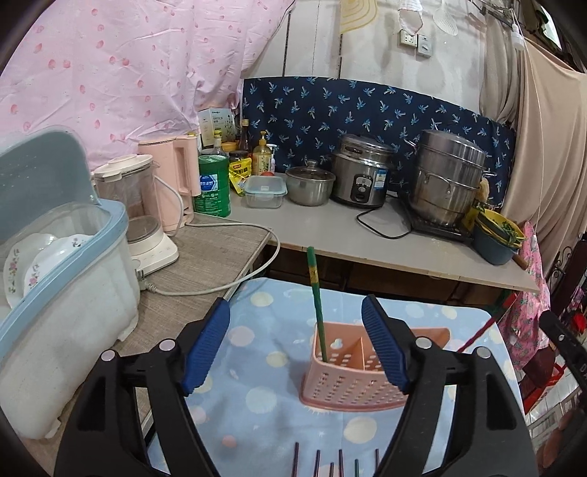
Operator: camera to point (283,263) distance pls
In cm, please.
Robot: 66.3 cm
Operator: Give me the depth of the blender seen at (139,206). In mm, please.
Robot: 398 mm
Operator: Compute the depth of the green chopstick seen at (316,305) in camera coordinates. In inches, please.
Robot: 9.5 in
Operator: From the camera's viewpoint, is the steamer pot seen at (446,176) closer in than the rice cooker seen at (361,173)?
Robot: Yes
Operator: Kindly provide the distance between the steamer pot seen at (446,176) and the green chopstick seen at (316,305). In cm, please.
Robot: 66.1 cm
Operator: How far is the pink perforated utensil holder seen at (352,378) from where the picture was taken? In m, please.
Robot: 0.207 m
